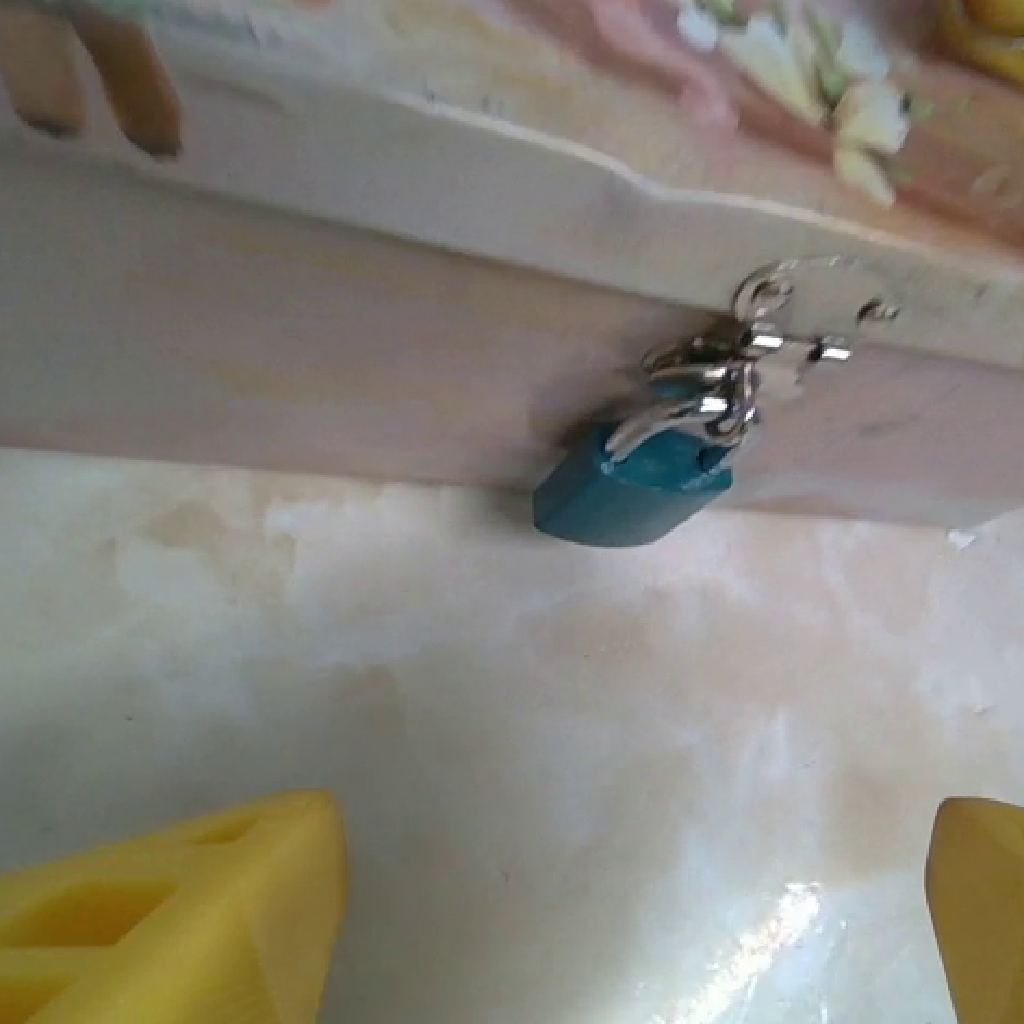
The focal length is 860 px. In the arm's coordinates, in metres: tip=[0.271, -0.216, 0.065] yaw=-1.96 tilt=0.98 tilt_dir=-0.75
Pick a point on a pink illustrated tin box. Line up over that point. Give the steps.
Pink illustrated tin box: at (341, 283)
Going straight down, the gripper lands at: (484, 862)
Offset right in the image ≈ -0.041 m
Offset up in the image ≈ 0.056 m
Image right, in the arm's axes = (cos(yaw), sin(yaw)) = (cos(-1.96), sin(-1.96)) = (-0.379, -0.925)
Image up, in the arm's axes = (-sin(yaw), cos(yaw)) = (0.925, -0.379)
Move = offset right · image right + offset up · image up = -0.041 · (-0.379, -0.925) + 0.056 · (0.925, -0.379) = (0.067, 0.017) m
New position = tip + move = (0.271, -0.216) + (0.067, 0.017) = (0.338, -0.199) m
Length of the move = √(0.067² + 0.017²) = 0.069 m
Lined up before moving (within 0.02 m)? 0.069 ≥ 0.02, so no
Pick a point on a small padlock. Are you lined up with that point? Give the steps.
Small padlock: at (630, 489)
Going straight down, the gripper lands at: (484, 862)
Offset right in the image ≈ 0.006 m
Offset up in the image ≈ 0.051 m
Image right, in the arm's axes = (cos(yaw), sin(yaw)) = (cos(-1.96), sin(-1.96)) = (-0.379, -0.925)
Image up, in the arm's axes = (-sin(yaw), cos(yaw)) = (0.925, -0.379)
Move = offset right · image right + offset up · image up = 0.006 · (-0.379, -0.925) + 0.051 · (0.925, -0.379) = (0.045, -0.025) m
New position = tip + move = (0.271, -0.216) + (0.045, -0.025) = (0.316, -0.241) m
Length of the move = √(0.045² + (-0.025)²) = 0.051 m
Lined up (within 0.02 m)? 0.051 ≥ 0.02, so no
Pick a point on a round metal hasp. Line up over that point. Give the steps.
Round metal hasp: at (818, 304)
Going straight down, the gripper lands at: (484, 862)
Offset right in the image ≈ 0.010 m
Offset up in the image ≈ 0.059 m
Image right, in the arm's axes = (cos(yaw), sin(yaw)) = (cos(-1.96), sin(-1.96)) = (-0.379, -0.925)
Image up, in the arm's axes = (-sin(yaw), cos(yaw)) = (0.925, -0.379)
Move = offset right · image right + offset up · image up = 0.010 · (-0.379, -0.925) + 0.059 · (0.925, -0.379) = (0.051, -0.032) m
New position = tip + move = (0.271, -0.216) + (0.051, -0.032) = (0.322, -0.248) m
Length of the move = √(0.051² + (-0.032)²) = 0.060 m
Lined up before moving (within 0.02 m)? 0.060 ≥ 0.02, so no
